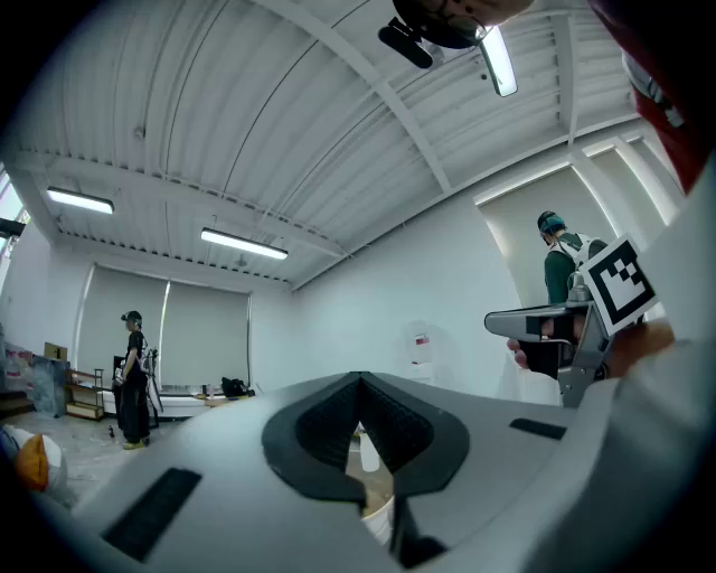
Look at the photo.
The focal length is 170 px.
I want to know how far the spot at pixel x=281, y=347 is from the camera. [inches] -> about 132.3 in
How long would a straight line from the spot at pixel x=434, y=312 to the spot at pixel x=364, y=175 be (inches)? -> about 68.2 in
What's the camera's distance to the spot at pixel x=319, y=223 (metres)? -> about 2.259 m
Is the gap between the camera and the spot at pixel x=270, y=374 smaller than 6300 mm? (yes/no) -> yes
